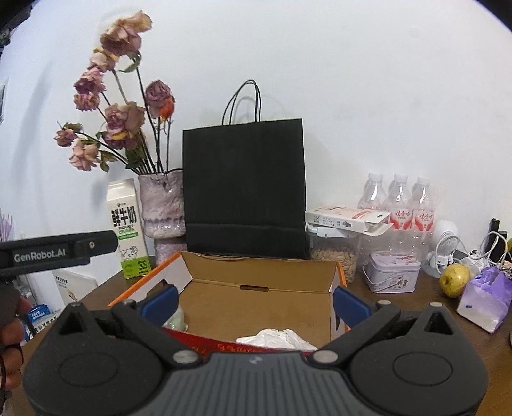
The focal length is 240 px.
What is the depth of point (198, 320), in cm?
37.7
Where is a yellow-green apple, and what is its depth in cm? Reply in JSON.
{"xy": [454, 280], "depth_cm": 32.9}
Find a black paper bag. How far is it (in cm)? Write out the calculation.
Position in the image: (245, 189)
Edge pixels: (241, 123), (247, 256)
Size in the image = √((247 - 241)² + (256 - 123)²) = 133 px
Actual size ≈ 26.0 cm
Depth = focal length × actual size / size in the image = 240 × 26.0 / 133 = 46.9 cm
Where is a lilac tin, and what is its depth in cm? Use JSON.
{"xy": [394, 275], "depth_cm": 39.5}
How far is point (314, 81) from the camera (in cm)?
44.5
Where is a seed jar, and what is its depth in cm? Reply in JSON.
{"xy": [334, 253], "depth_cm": 44.8}
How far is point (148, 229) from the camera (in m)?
0.498
